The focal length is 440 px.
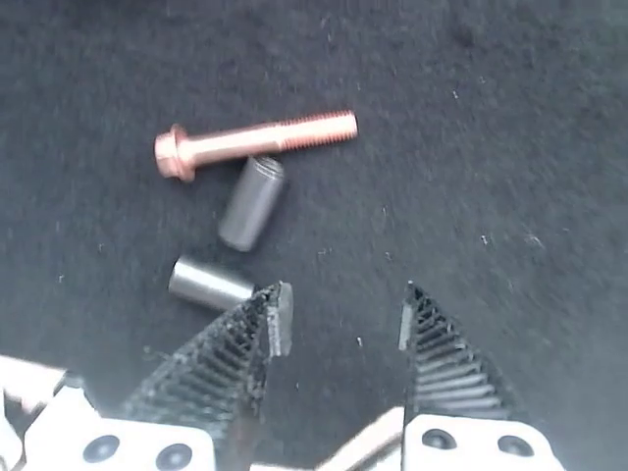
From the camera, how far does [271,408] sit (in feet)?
0.747

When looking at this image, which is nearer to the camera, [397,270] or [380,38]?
[380,38]

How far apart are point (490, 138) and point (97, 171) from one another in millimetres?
161

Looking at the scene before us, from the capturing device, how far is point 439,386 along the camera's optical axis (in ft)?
0.293

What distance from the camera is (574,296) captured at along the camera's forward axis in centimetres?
19.1

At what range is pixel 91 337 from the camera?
0.222 metres

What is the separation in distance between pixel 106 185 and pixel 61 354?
0.097 metres

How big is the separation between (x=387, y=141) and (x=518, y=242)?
0.070 meters

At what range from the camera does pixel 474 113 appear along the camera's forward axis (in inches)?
6.72

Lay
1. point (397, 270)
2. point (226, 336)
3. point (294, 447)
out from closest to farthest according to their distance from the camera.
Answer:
point (226, 336), point (397, 270), point (294, 447)

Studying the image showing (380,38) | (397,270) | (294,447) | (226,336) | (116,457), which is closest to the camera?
(116,457)

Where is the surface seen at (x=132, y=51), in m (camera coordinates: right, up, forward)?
(-0.068, 0.068, 0.173)

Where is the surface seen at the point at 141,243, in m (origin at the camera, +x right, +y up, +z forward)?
(-0.075, -0.007, 0.202)

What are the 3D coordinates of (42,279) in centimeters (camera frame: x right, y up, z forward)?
(-12.5, -2.4, 21.1)

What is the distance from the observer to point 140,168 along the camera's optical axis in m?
0.190

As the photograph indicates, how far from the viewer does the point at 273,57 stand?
170 mm

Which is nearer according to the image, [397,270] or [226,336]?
[226,336]

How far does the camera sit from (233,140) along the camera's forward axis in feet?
0.578

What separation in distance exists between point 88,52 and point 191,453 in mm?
158

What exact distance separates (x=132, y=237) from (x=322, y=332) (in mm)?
97

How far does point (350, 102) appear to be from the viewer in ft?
0.568

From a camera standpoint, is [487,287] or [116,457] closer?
[116,457]

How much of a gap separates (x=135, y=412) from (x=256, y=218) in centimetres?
10.9
